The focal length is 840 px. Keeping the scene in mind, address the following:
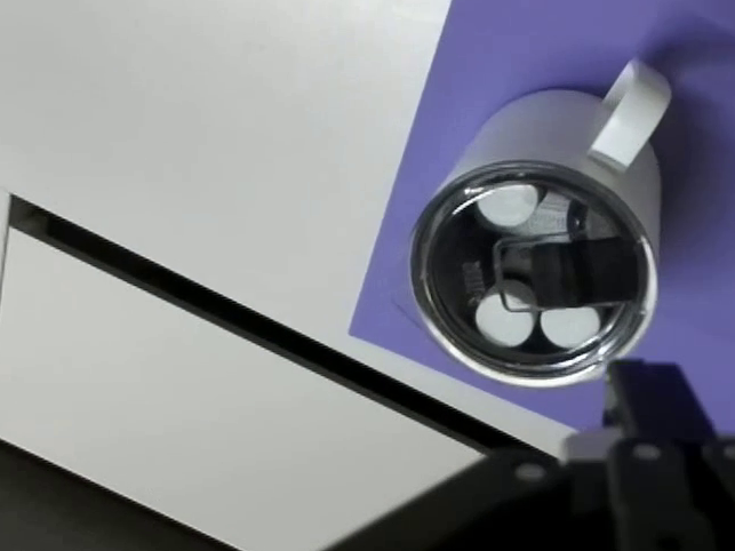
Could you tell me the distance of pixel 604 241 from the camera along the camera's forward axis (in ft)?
0.88

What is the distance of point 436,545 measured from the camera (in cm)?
10.1

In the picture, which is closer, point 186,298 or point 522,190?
point 522,190

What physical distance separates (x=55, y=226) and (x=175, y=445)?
14.0 cm

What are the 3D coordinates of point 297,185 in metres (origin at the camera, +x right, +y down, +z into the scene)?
(-0.031, -0.042, 0.406)

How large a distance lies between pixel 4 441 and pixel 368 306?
0.28m

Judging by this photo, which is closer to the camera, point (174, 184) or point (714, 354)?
point (714, 354)

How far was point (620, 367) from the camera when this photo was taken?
0.16 meters

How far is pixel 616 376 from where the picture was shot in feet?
0.51

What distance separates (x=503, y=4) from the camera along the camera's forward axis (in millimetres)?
338

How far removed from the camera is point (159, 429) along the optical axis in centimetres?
50.8

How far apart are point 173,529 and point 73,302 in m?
0.16

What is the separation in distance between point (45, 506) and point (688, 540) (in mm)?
519

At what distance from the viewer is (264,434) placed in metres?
0.48

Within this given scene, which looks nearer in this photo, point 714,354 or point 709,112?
point 709,112

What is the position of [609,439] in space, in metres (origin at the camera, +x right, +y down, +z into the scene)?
(0.043, 0.029, 0.143)

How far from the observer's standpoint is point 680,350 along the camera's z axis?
0.38 meters

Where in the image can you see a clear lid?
(528, 263)
